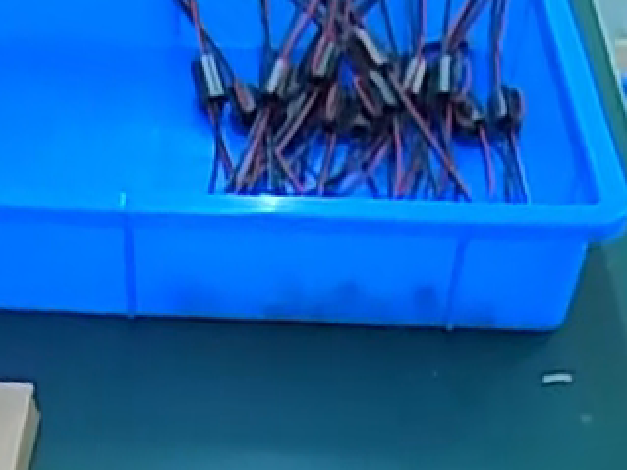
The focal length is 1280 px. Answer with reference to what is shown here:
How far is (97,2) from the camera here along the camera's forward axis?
72.8 cm

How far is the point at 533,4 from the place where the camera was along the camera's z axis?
2.610ft

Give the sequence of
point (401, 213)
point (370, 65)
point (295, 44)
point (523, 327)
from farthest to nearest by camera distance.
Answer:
point (295, 44)
point (370, 65)
point (523, 327)
point (401, 213)

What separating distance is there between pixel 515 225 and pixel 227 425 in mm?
150

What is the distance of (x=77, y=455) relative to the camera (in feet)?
1.73

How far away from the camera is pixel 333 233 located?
1.812ft

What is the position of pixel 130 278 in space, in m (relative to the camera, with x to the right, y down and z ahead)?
(-0.082, 0.019, 0.571)

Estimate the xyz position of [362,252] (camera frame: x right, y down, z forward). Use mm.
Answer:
(21, 8, 565)

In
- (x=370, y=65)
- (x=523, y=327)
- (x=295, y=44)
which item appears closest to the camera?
(x=523, y=327)

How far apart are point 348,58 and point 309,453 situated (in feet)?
0.81

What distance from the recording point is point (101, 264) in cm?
56.2

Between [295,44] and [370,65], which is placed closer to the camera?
[370,65]

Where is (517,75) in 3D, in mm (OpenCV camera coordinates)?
(114, -89, 749)

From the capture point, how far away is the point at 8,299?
582mm

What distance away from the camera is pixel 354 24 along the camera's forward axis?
75.8cm

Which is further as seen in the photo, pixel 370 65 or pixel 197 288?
pixel 370 65

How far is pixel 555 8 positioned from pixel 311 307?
30.0 centimetres

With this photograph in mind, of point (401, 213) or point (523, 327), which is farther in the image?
point (523, 327)

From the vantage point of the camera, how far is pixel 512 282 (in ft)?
1.90

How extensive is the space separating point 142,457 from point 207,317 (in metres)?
0.08

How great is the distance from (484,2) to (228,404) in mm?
339

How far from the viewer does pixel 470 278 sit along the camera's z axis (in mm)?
577
